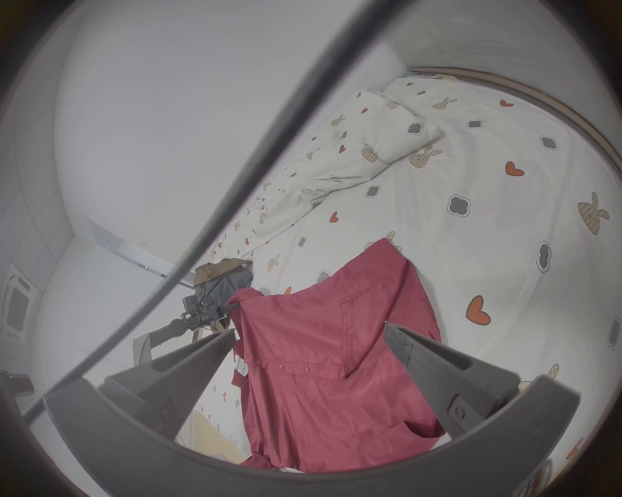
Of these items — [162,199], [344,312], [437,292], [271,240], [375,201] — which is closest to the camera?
[437,292]

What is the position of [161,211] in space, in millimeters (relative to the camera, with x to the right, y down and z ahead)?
(-1362, -340, 1206)

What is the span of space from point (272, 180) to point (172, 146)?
75.7 centimetres

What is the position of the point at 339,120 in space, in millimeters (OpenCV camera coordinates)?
(150, -654, 727)

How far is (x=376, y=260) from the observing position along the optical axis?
328 mm

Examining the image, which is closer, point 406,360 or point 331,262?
point 406,360

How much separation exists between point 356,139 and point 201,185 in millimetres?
1128

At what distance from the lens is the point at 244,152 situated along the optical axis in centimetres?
93.4

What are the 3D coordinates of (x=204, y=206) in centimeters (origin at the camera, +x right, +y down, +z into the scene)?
(-86.0, -34.2, 121.1)

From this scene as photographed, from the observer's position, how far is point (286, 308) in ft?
1.471

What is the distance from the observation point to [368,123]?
46.8 centimetres

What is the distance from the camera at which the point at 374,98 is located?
0.489m

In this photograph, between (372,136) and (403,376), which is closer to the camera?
(403,376)

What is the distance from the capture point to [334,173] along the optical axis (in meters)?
0.511

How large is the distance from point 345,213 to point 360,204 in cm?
5.0

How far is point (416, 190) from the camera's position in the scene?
328 mm

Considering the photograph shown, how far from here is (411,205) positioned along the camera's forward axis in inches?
12.75

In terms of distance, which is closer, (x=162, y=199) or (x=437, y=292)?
(x=437, y=292)

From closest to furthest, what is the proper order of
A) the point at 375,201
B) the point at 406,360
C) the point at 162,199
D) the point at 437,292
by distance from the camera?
the point at 406,360
the point at 437,292
the point at 375,201
the point at 162,199

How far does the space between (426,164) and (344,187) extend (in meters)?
0.251

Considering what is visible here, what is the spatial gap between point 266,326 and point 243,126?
1.043 metres

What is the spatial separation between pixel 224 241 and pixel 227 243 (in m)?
0.059

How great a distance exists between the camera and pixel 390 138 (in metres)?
0.376
